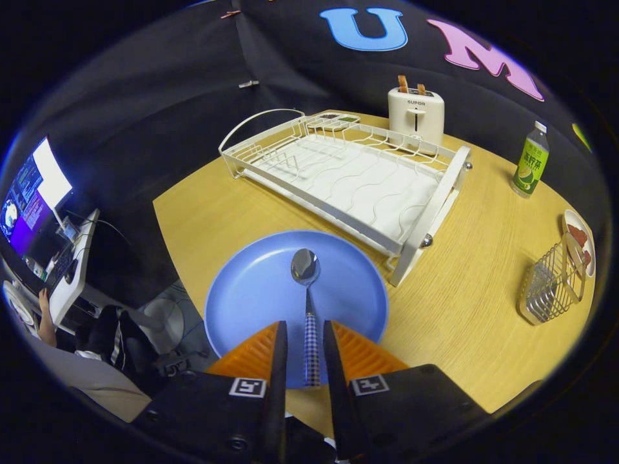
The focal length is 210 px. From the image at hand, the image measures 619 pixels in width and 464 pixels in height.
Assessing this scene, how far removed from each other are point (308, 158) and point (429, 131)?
274mm

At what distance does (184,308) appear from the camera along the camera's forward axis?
93.5 cm

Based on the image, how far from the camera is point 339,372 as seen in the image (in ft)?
0.25

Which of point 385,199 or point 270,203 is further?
point 270,203

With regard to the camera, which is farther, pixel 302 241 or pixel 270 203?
pixel 270 203

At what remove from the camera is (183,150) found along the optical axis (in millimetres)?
718

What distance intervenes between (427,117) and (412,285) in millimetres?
362

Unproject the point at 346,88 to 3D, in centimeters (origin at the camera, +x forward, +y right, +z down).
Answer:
(62.9, 14.6, -64.3)

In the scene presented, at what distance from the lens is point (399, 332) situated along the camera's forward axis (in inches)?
6.95

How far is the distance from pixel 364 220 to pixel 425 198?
11.8cm

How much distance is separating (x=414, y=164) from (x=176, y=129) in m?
0.87

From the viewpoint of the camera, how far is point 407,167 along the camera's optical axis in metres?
0.36

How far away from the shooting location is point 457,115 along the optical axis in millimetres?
431

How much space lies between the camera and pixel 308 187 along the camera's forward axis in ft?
1.20

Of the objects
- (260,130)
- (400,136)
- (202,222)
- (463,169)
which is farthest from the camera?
(260,130)

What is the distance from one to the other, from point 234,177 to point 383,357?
0.48m

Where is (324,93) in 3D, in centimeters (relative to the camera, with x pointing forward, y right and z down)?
(71.2, 6.7, -67.6)

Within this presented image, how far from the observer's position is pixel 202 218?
376mm

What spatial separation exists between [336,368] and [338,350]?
0.054 feet

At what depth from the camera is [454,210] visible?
27.8cm

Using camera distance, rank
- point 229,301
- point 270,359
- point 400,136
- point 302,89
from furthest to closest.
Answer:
point 302,89, point 400,136, point 229,301, point 270,359

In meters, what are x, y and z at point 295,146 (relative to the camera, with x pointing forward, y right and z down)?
(0.499, -0.034, -0.251)

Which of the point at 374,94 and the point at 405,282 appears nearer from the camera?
the point at 405,282
